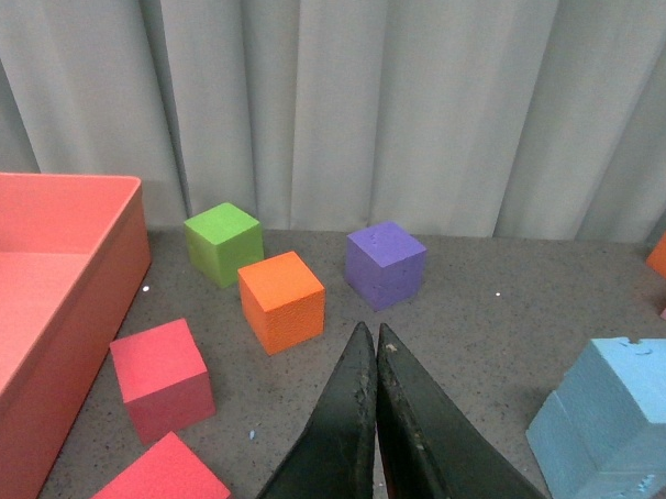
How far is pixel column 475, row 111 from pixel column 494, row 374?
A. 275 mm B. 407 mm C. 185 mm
A

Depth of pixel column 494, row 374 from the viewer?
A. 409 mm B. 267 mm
A

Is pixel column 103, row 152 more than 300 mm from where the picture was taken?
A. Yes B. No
A

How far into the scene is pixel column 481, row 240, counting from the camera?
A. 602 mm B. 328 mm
A

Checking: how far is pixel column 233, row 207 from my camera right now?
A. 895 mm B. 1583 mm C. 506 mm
C

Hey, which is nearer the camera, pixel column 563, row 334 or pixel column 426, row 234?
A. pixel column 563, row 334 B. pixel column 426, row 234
A

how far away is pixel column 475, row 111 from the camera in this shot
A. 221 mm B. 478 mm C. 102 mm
B

